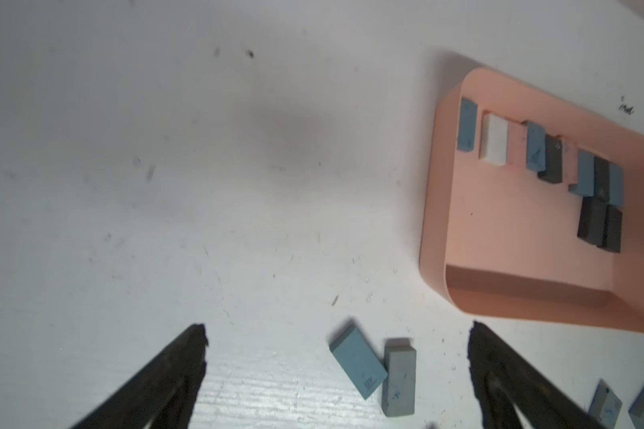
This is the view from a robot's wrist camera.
**how big is the blue-grey eraser at 356,357 lengthwise
No need to be exact.**
About 47 mm, I think.

**How wide is the blue-grey eraser at 356,357, for grasping purposes? No need to be exact.**
It's about 25 mm across.

**Depth of the blue eraser at 469,109 from the viewer? No need to be exact.**
The blue eraser at 469,109 sits about 256 mm away.

